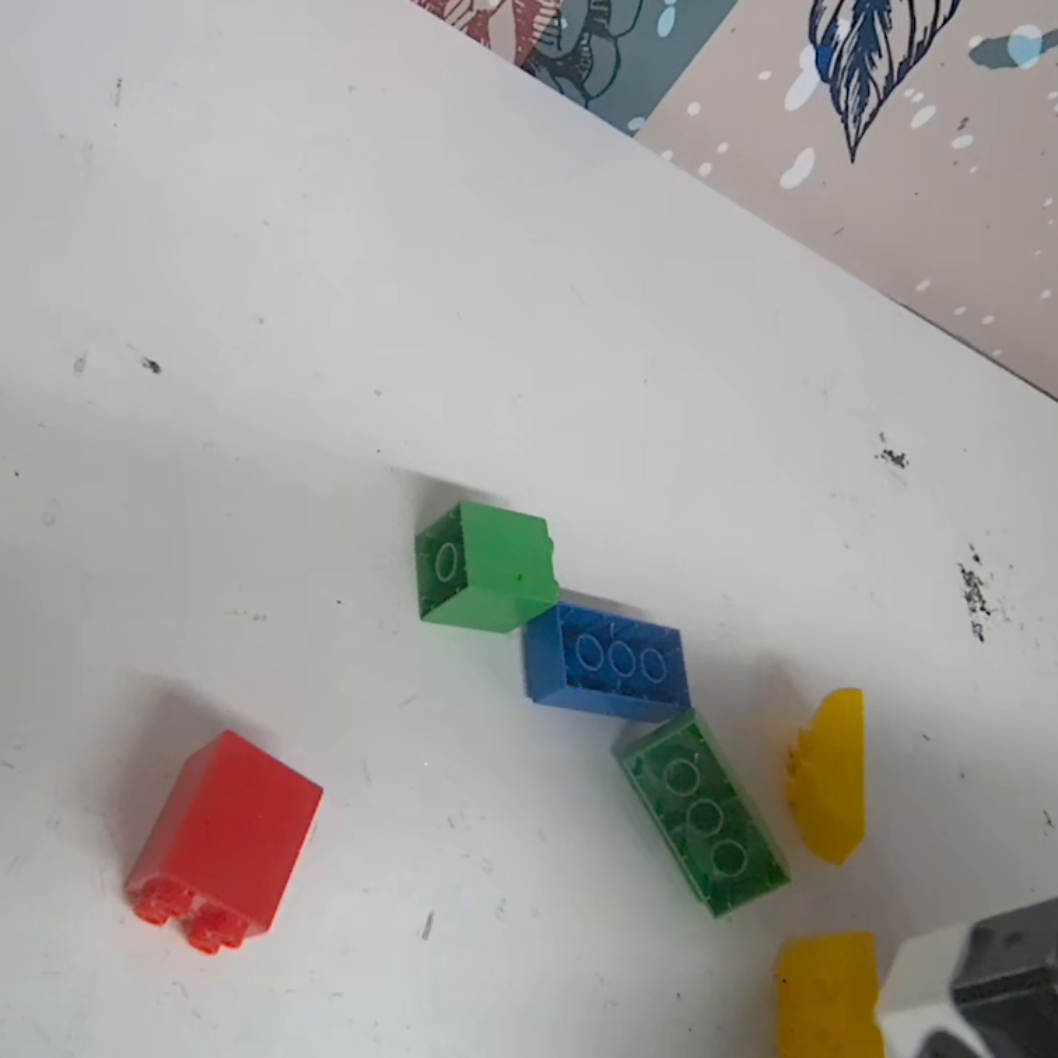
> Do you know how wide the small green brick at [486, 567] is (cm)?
~4.9 cm
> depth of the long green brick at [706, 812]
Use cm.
~34.8 cm
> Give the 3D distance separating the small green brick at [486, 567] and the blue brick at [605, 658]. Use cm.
~6.4 cm
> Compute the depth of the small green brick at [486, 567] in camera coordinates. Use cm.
~32.1 cm
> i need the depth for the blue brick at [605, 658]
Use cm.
~35.1 cm
